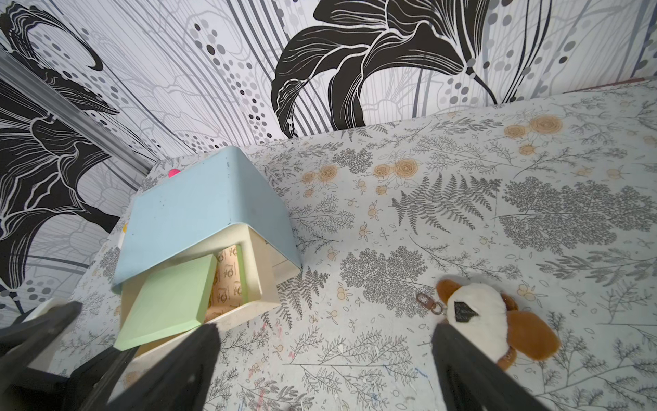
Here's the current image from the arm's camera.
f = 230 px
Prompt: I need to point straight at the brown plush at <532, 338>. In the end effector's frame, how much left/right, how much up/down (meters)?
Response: 0.198 meters to the right, then 0.118 meters down.

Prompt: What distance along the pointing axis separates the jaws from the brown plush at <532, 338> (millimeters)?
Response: 83 millimeters.

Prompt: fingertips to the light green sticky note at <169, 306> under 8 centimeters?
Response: No.

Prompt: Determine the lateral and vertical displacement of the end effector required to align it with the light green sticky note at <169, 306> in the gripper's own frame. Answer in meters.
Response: 0.153 meters to the left, then 0.094 meters down.

